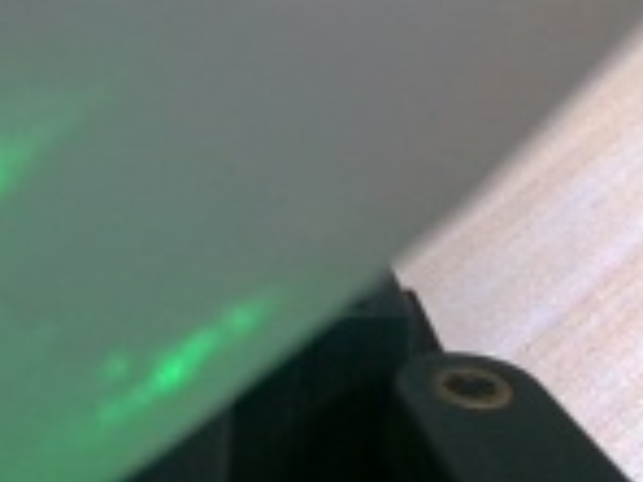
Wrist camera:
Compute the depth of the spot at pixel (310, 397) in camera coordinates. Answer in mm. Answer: Around 77 mm.
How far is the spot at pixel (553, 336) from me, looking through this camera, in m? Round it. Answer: Around 0.13 m.
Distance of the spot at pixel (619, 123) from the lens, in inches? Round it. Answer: Around 6 in.
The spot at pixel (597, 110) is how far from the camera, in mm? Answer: Around 139 mm.
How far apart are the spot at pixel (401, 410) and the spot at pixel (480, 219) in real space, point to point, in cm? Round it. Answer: Around 5 cm.
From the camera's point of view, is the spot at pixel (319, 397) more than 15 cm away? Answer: No.
